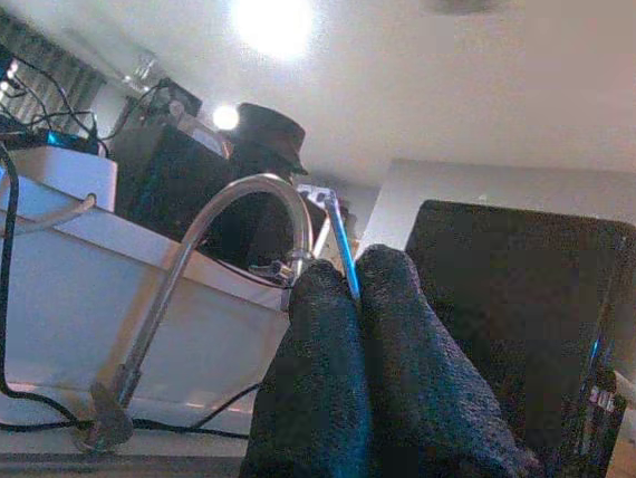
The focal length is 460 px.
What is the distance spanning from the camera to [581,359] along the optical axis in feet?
1.554

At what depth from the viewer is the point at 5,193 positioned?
392mm

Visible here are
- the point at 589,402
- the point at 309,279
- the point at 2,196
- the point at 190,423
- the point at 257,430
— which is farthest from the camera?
the point at 190,423

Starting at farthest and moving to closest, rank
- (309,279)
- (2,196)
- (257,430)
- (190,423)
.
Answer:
(190,423), (2,196), (309,279), (257,430)

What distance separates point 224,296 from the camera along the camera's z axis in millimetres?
604

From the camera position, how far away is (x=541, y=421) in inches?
18.86

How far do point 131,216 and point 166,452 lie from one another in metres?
0.291

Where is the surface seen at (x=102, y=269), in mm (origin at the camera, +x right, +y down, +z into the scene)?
(-233, 34, 482)

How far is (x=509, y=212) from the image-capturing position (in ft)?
1.884

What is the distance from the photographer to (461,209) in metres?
0.626

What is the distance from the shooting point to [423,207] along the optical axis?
67.0 cm

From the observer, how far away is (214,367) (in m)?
0.618

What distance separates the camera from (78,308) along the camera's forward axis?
1.543 ft

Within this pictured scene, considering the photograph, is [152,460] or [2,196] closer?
[2,196]

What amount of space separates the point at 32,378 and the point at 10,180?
210mm

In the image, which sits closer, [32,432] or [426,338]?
[426,338]

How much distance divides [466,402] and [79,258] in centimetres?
48.4

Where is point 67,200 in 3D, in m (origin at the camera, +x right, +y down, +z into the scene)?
(-0.233, -0.036, 0.416)

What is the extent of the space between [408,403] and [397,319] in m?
0.016

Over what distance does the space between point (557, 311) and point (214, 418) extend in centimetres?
46.5

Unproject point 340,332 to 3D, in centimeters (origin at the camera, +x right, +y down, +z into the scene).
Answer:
(0.4, 1.5, 7.0)

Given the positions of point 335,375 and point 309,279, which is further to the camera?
point 309,279

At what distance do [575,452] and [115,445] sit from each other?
50.1cm
